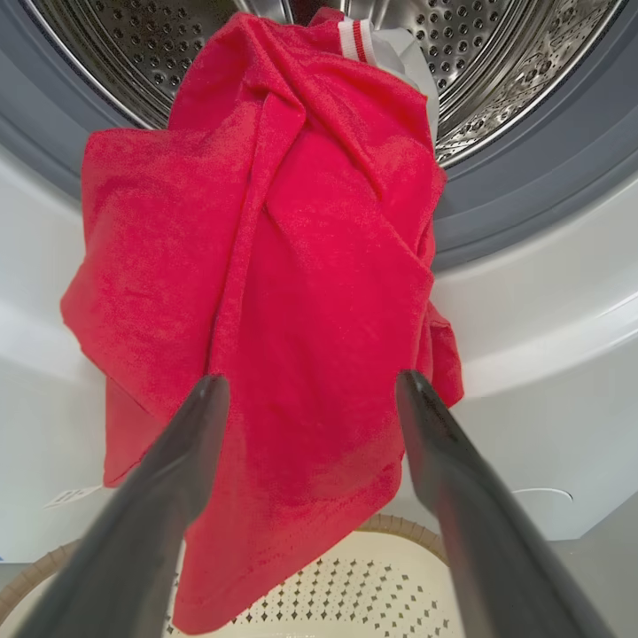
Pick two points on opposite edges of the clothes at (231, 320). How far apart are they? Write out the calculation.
Real size ≈ 12.3 cm
Opposite edges: (86, 356), (431, 271)
Apparent size = √((431 - 86)² + (356 - 271)²) = 355 px
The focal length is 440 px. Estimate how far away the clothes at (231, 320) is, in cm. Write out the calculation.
Depth = focal length · real size / apparent size = 440 · 12.3 / 355 = 15.2 cm
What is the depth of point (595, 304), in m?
0.205
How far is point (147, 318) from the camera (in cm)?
14.5
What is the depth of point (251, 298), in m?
0.156
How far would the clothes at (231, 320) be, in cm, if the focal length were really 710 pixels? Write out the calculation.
Depth = focal length · real size / apparent size = 710 · 12.3 / 355 = 24.6 cm
